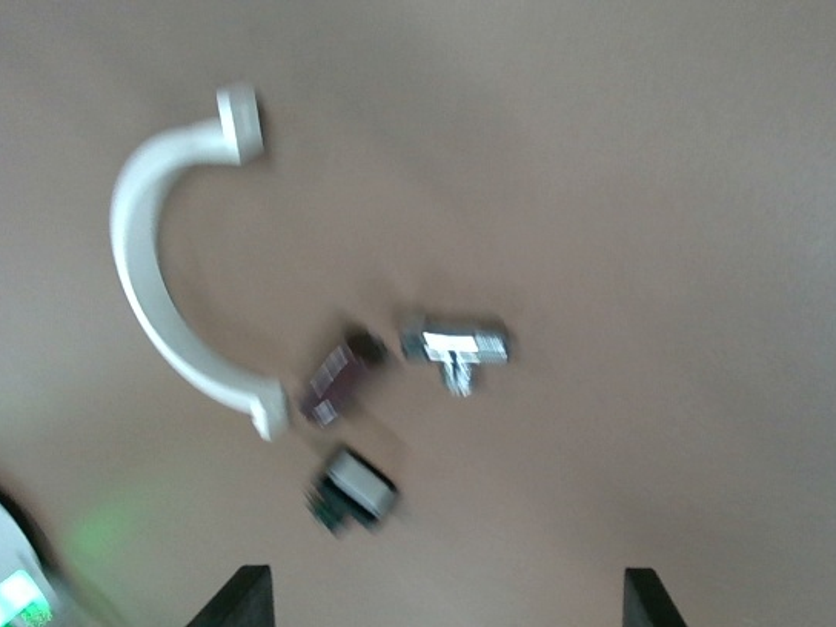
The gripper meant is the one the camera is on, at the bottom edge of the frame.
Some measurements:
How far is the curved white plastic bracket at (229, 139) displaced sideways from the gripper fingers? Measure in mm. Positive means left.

+119

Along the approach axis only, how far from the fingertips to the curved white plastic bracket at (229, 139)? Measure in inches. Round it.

6

